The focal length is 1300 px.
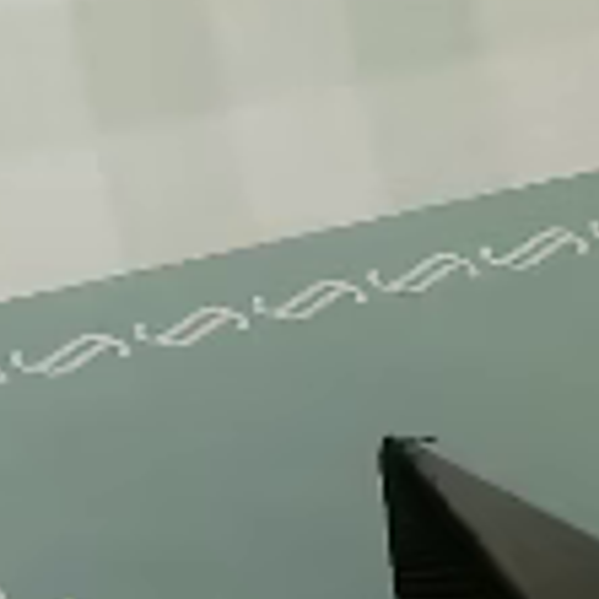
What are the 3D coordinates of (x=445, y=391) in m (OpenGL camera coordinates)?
(0.042, -0.027, -0.388)

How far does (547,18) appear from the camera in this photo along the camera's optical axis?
1.305 feet

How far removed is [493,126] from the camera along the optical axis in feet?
1.290

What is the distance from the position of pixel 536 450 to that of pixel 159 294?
0.122 meters

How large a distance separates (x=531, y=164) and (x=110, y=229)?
0.128 metres

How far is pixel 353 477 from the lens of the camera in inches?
14.96

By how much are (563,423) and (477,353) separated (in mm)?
34

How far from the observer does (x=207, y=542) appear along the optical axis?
1.207 feet

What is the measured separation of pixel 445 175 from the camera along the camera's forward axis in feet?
1.276

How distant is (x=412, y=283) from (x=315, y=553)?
83 mm

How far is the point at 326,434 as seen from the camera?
0.378 meters

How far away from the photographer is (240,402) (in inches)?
14.61

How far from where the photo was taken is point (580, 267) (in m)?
0.400

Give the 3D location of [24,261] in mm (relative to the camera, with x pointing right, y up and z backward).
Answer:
(-76, 10, -355)

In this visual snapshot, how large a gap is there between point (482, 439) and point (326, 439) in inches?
1.88

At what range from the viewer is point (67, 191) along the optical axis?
1.177ft

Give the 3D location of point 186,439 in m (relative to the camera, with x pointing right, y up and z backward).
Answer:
(-0.032, -0.040, -0.367)

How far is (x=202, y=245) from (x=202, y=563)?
90mm
